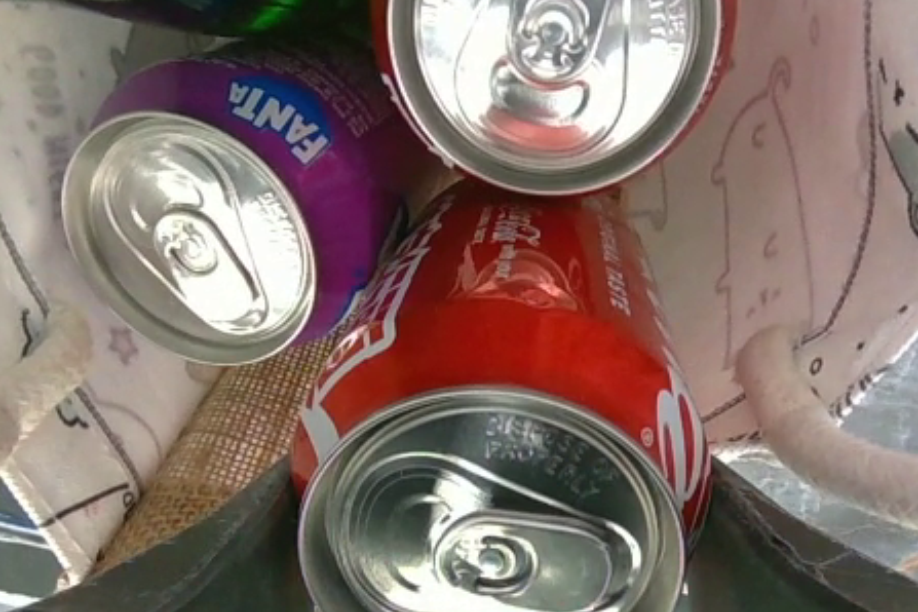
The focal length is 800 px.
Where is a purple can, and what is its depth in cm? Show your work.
Location: (239, 181)
Endpoints: (179, 60), (317, 337)
Apparent span = sqrt((317 - 179)^2 + (337 - 60)^2) = 309 px
True span: about 5.8 cm
Depth = focal length * true span / apparent span = 800 * 5.8 / 309 = 15.0 cm
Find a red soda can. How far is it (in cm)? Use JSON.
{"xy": [504, 471], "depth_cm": 10.5}
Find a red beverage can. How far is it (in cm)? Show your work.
Location: (553, 33)
Endpoints: (376, 45), (732, 45)
Apparent span = 732 - 376 = 356 px
True span: about 5.7 cm
Depth = focal length * true span / apparent span = 800 * 5.7 / 356 = 12.8 cm
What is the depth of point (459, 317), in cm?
11.0
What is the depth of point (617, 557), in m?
0.111
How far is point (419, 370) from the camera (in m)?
0.105
